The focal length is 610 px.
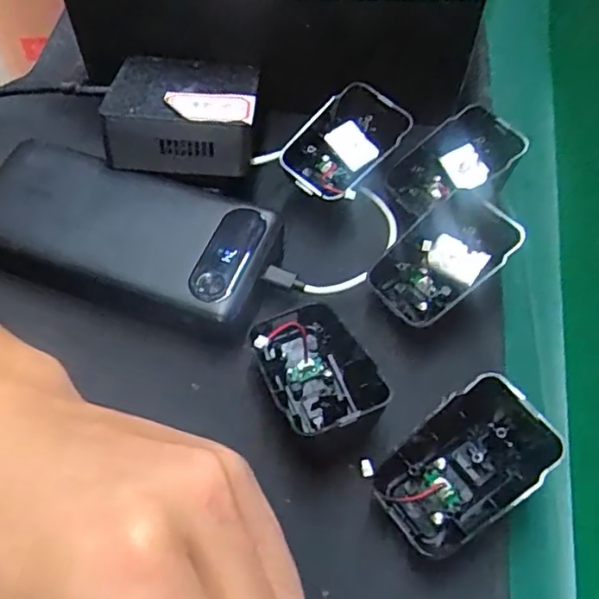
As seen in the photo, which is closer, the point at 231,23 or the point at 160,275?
the point at 160,275

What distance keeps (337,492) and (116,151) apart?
0.666 feet

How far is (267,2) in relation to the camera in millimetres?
320

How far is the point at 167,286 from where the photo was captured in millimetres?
291

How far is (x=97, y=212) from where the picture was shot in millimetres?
312

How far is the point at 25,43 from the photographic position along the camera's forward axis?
1.047 m

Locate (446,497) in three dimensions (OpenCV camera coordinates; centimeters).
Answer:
(6.0, 8.1, 24.9)

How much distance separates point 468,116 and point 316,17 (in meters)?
0.096

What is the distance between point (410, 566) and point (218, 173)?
0.694ft

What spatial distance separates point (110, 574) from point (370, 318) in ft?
0.684

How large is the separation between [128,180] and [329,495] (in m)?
0.192

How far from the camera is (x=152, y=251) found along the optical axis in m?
0.297

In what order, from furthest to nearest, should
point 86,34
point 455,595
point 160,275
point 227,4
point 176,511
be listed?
point 86,34, point 227,4, point 160,275, point 455,595, point 176,511

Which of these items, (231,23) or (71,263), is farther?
(231,23)

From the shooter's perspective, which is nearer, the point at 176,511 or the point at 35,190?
the point at 176,511

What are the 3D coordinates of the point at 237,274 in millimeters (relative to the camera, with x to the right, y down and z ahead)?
(-29, -12, 291)

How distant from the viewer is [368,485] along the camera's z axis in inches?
10.38

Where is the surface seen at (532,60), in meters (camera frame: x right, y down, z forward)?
(0.190, -0.194, 0.497)

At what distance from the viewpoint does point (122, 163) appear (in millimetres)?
325

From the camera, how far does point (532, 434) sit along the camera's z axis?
258 mm

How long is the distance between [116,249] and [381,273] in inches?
5.12

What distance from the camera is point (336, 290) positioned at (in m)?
0.302

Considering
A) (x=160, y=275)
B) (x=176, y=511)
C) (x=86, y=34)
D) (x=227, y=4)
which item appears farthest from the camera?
(x=86, y=34)
